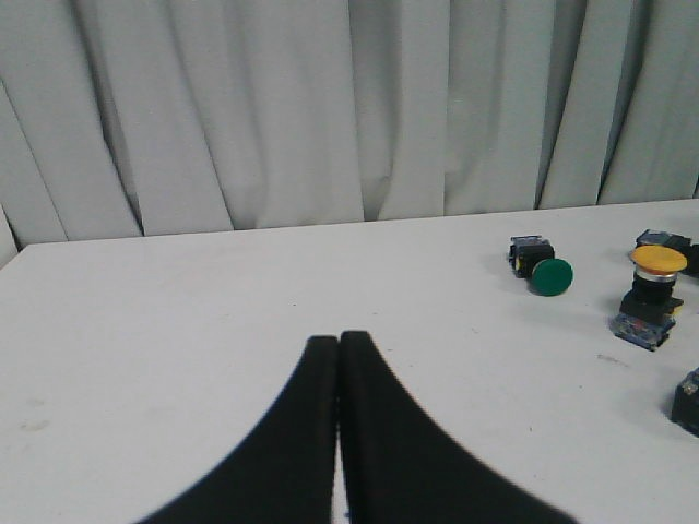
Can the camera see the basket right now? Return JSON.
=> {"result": false}
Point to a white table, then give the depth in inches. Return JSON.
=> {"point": [165, 329], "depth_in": 20.8}
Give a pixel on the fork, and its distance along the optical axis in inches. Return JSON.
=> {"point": null, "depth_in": null}
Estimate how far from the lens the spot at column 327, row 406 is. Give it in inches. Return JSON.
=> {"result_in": 3.5}
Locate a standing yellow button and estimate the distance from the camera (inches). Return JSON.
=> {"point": [652, 296], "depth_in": 17.5}
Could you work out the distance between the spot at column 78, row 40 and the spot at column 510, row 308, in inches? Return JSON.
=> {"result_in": 21.1}
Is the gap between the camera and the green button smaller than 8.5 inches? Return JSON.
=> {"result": false}
